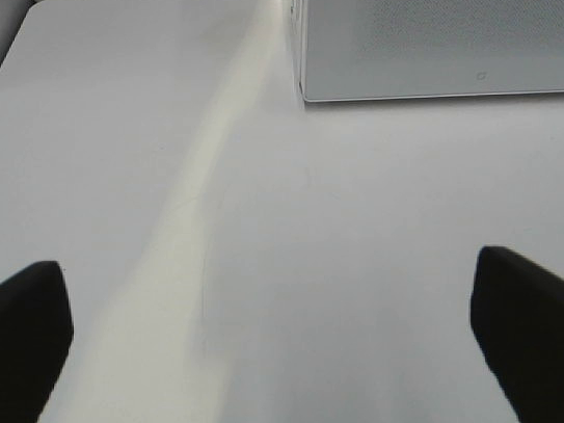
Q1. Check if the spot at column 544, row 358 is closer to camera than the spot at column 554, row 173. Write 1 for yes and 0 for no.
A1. 1

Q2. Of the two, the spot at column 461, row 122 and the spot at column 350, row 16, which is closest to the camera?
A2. spot at column 350, row 16

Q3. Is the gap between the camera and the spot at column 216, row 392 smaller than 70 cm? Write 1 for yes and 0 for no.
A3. 1

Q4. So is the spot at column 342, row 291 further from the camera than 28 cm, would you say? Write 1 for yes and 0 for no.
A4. 1

